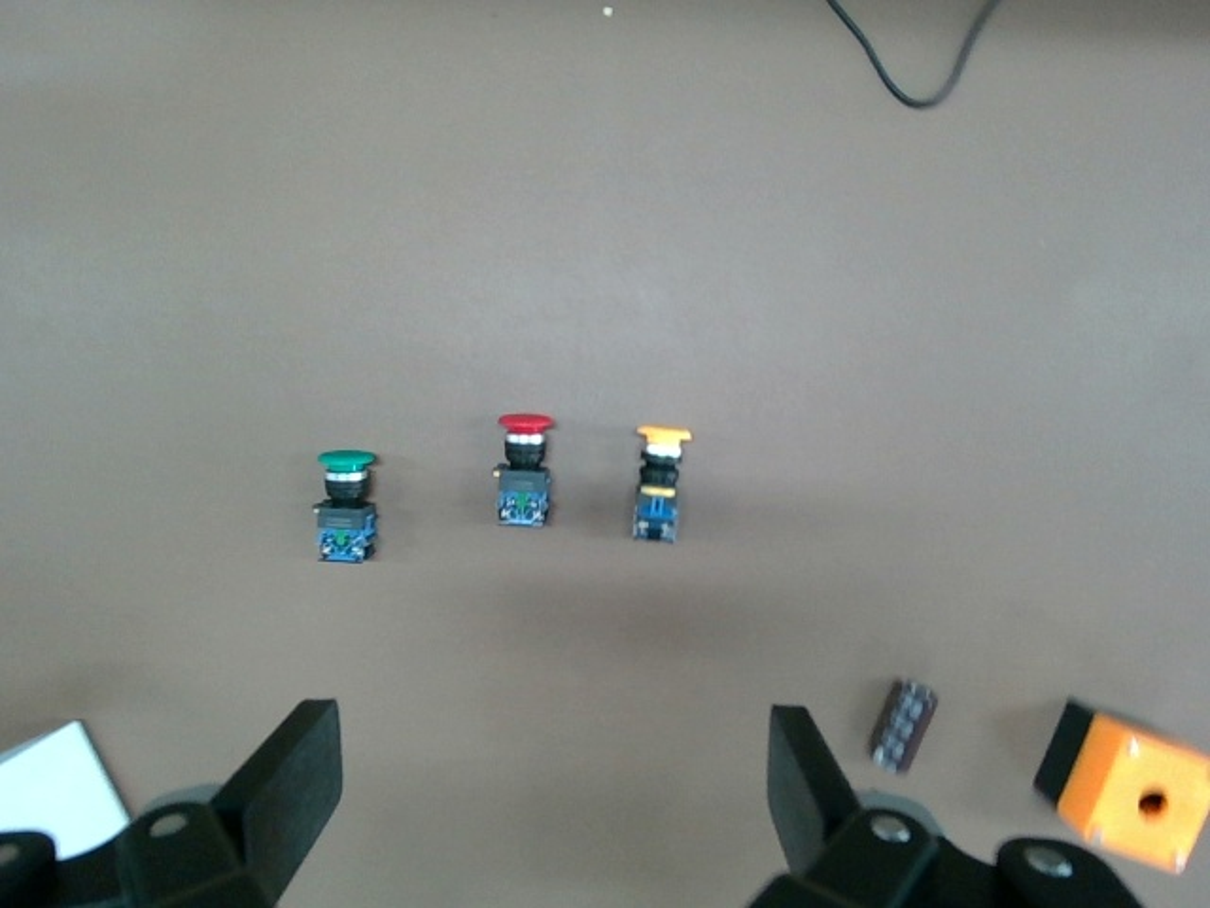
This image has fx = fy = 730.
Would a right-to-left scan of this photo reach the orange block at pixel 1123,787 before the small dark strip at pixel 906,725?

yes

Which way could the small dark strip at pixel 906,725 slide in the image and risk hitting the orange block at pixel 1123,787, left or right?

right

